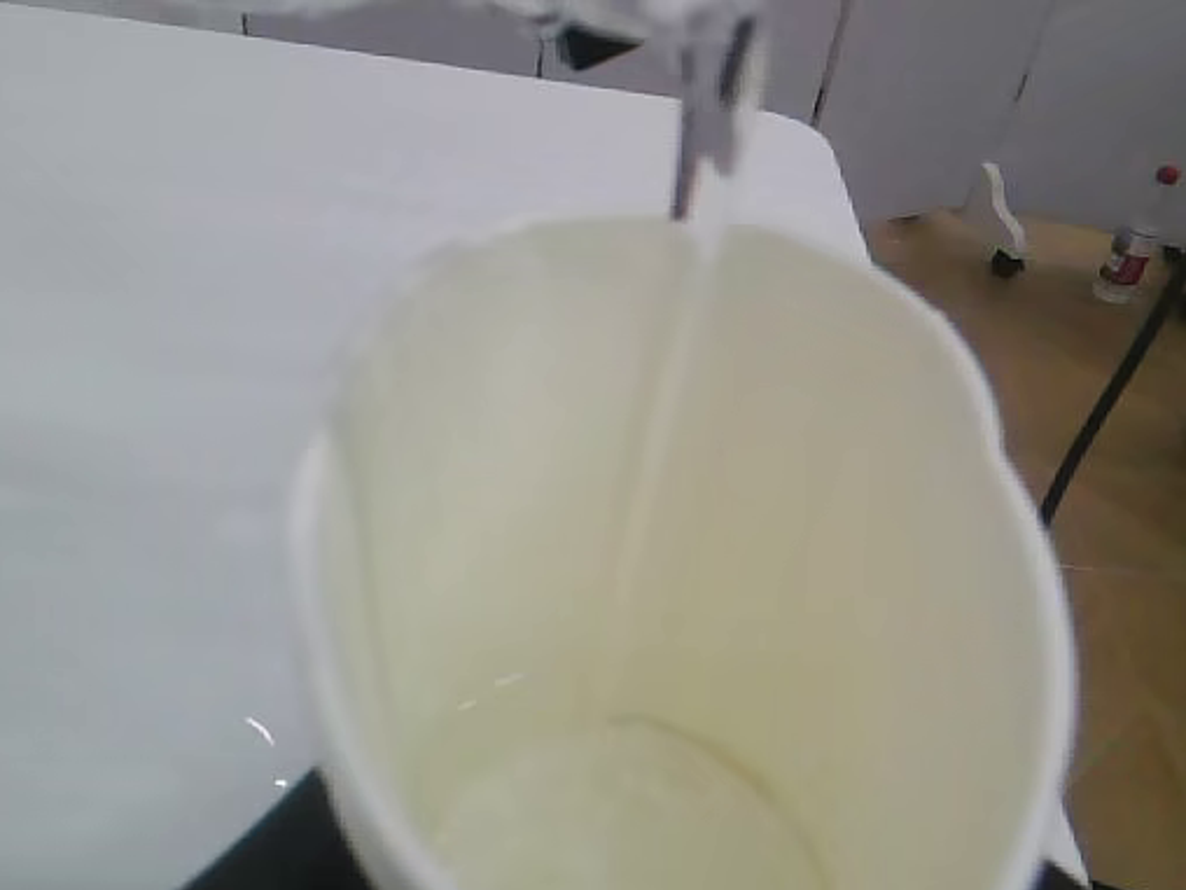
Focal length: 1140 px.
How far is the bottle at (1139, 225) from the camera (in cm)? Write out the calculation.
True size ~ 24.0 cm
Endpoints: (1109, 302), (1163, 166)
Size in the image = sqrt((1163 - 1109)**2 + (302 - 166)**2) = 146 px
Depth = focal length * true size / size in the image = 1140 * 24.0 / 146 = 187.4 cm
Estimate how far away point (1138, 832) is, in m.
1.081
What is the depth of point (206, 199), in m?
0.380
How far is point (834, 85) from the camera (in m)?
1.695
